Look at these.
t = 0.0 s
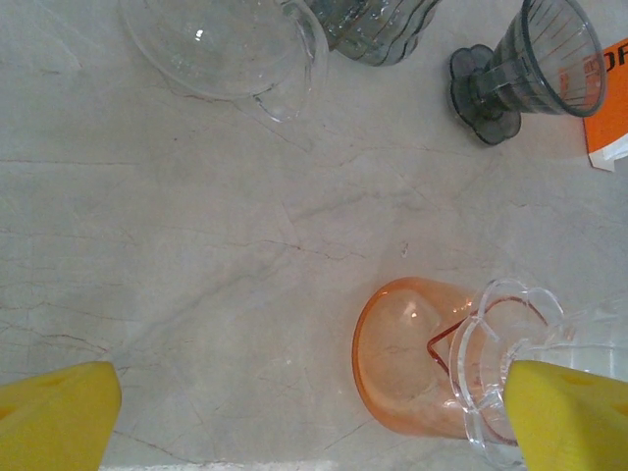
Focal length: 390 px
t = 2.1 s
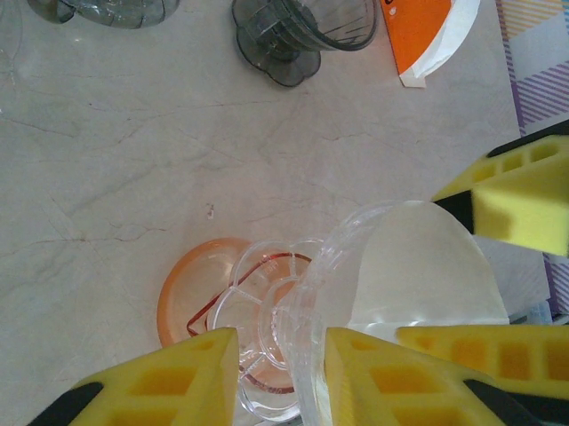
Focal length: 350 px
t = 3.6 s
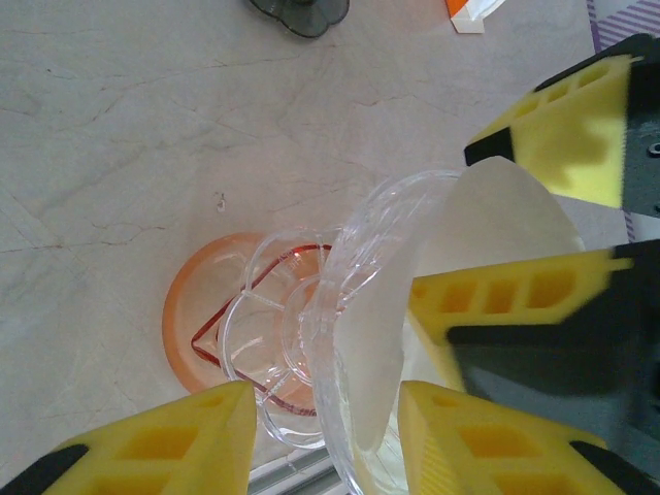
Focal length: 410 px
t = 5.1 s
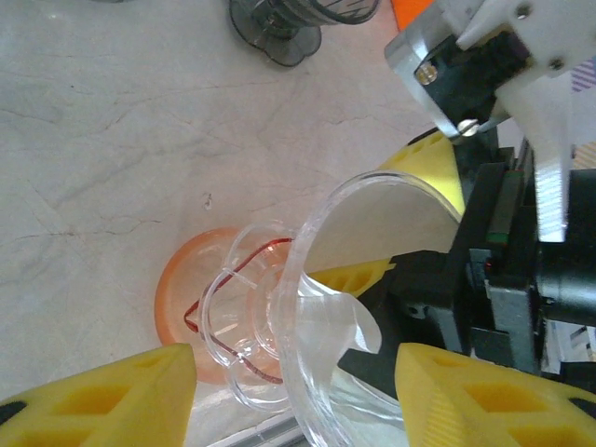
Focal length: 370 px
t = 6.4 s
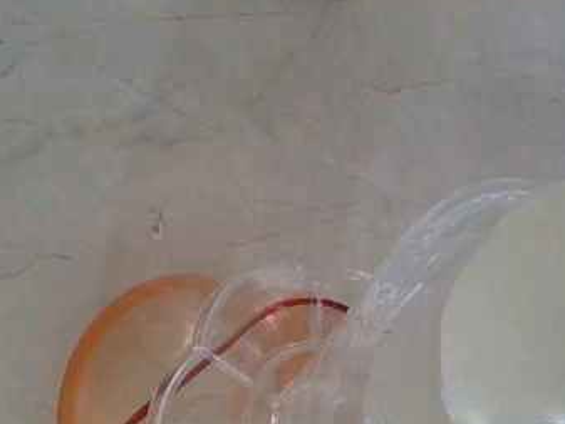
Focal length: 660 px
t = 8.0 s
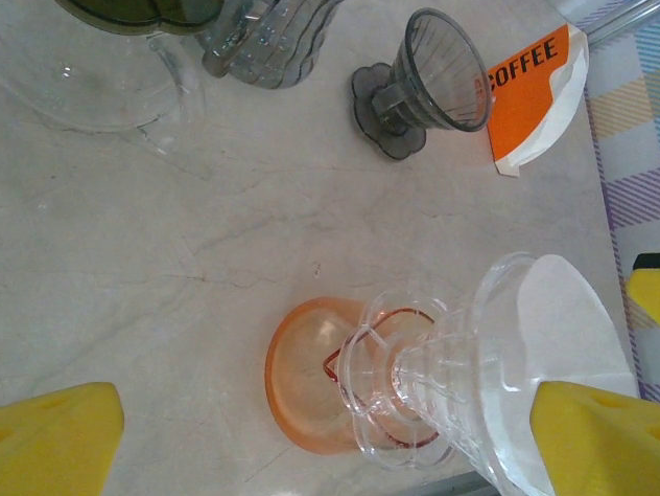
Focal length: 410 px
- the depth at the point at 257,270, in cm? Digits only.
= 28.1
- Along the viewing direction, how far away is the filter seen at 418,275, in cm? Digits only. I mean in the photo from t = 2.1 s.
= 14.8
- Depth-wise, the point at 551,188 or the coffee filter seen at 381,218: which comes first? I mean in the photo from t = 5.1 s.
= point at 551,188
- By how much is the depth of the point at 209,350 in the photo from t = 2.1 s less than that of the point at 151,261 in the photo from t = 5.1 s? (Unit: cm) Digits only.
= 16.1
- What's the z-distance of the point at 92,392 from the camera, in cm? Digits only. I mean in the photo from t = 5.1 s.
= 7.0
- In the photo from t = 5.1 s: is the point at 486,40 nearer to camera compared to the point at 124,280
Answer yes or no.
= Yes.
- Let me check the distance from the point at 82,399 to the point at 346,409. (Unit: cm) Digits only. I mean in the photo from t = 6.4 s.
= 15.4
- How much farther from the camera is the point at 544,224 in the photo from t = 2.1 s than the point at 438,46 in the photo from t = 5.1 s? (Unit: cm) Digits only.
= 5.2
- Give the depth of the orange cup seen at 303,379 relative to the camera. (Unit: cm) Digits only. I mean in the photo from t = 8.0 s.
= 28.2
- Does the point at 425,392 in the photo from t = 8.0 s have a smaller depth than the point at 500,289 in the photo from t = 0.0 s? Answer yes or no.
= Yes.
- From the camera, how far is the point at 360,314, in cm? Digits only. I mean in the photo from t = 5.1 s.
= 11.6
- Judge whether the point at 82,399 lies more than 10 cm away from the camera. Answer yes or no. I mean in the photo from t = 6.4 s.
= Yes.
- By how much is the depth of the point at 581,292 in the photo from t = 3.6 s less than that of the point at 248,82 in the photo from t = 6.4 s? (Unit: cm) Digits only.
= 22.1
